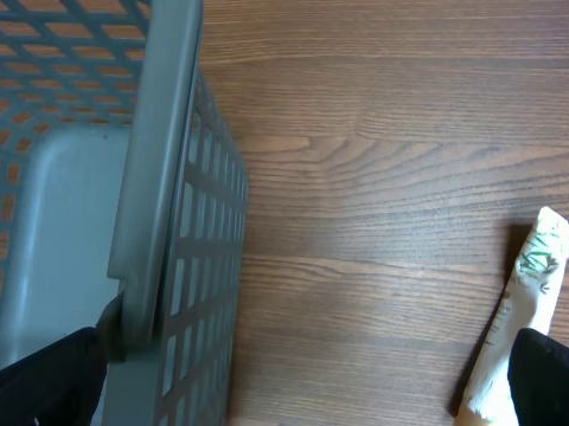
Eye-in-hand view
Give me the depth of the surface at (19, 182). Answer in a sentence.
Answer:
The range from the camera to the surface at (19, 182) is 38.7 cm.
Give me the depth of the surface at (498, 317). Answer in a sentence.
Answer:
The range from the camera to the surface at (498, 317) is 34.8 cm.
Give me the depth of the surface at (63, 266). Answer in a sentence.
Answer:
The range from the camera to the surface at (63, 266) is 38.9 cm.
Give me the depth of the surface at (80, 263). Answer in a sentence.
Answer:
The range from the camera to the surface at (80, 263) is 38.7 cm.
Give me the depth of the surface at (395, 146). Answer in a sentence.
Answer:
The range from the camera to the surface at (395, 146) is 37.9 cm.
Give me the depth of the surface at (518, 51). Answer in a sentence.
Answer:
The range from the camera to the surface at (518, 51) is 37.1 cm.
